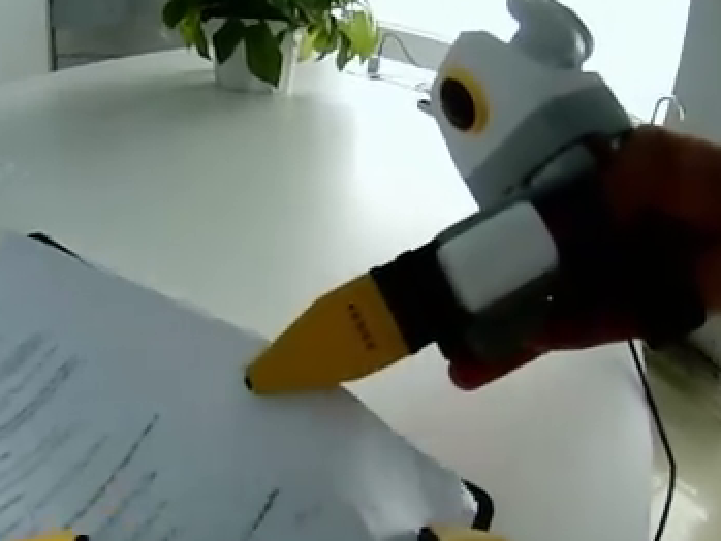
[request] How far does pixel x=100, y=535 lie from the point of view of this shot?
[reply] 100 mm
[request] I'd like the distance from the camera to pixel x=69, y=32.
[reply] 2420 mm
[request] Quick one: depth of pixel x=536, y=277?
[reply] 117 mm
[request] How far is pixel x=69, y=32 from pixel x=40, y=244?
[reply] 3443 mm
[request] Please compute the straight-line distance between pixel x=445, y=40 and pixel x=102, y=213.
[reply] 2111 mm
[request] From the viewpoint of this shot, is pixel x=445, y=40 under 1200 mm away? Yes or no?
[reply] No
[request] What's the depth of pixel x=102, y=213 in this frame?
[reply] 273 mm
